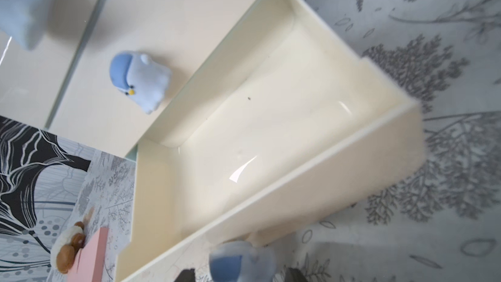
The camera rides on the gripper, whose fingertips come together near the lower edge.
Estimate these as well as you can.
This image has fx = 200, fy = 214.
tool tip to the bottom drawer at pixel (251,129) along axis:
0.087 m
fingertip plane to the small brown-and-cream toy at pixel (66,248):
0.201 m
hand lateral shift for the knob at pixel (243,268):
right 0.001 m
side shift to align with the small brown-and-cream toy at pixel (66,248):
left 0.316 m
fingertip-to-bottom drawer at pixel (251,129) lateral offset:
right 0.007 m
